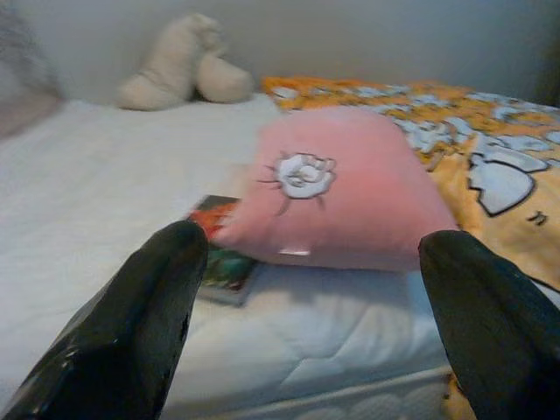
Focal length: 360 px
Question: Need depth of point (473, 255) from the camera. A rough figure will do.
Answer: Approximately 3 inches

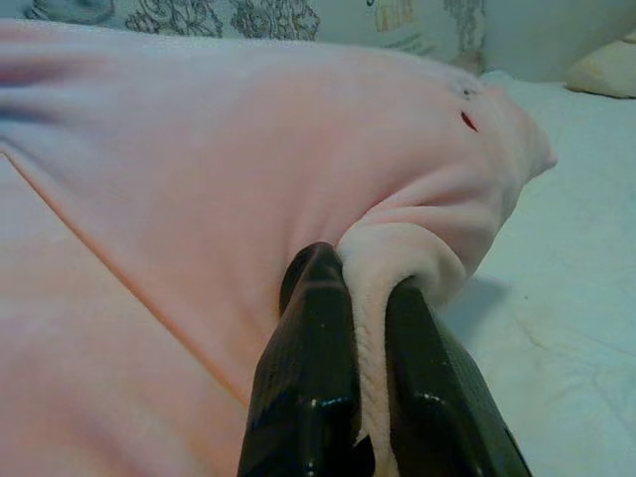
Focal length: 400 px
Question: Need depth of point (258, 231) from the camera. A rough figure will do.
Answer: Approximately 4 inches

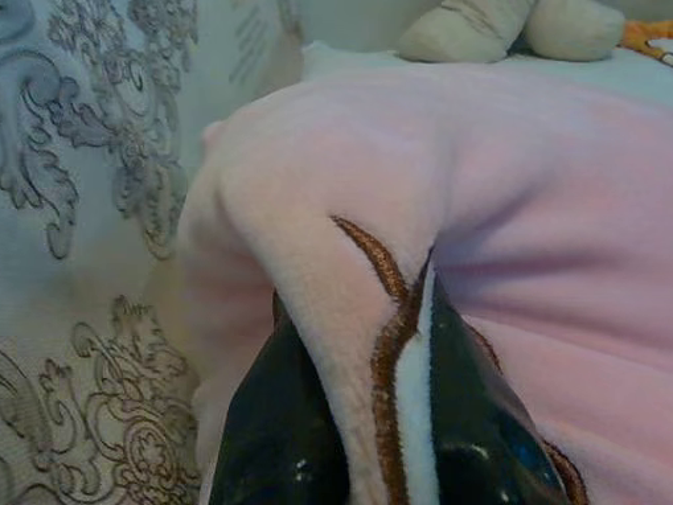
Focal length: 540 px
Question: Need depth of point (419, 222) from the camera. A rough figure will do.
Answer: Approximately 3 inches

